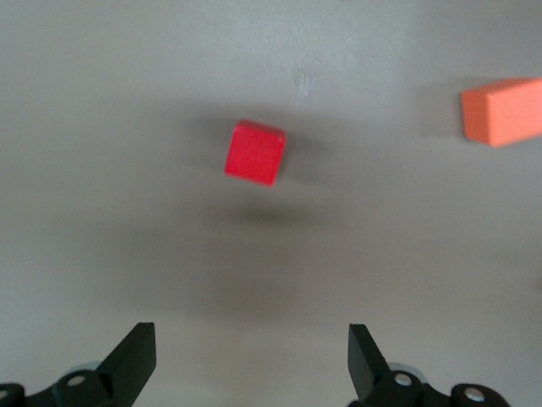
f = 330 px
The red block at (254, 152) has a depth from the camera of 0.33 meters.
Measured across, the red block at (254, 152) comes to 0.05 meters.
